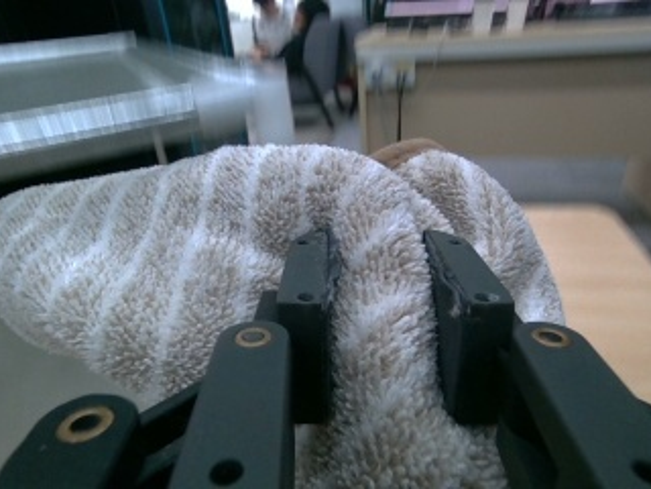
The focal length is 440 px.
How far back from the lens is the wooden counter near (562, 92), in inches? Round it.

About 55 in.

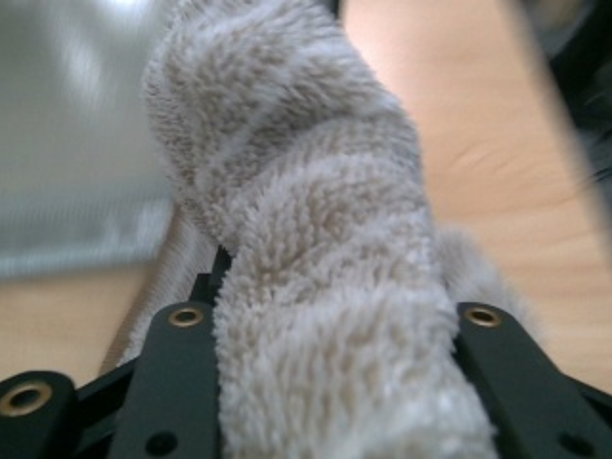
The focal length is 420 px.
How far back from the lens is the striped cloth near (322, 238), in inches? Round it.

About 3 in.

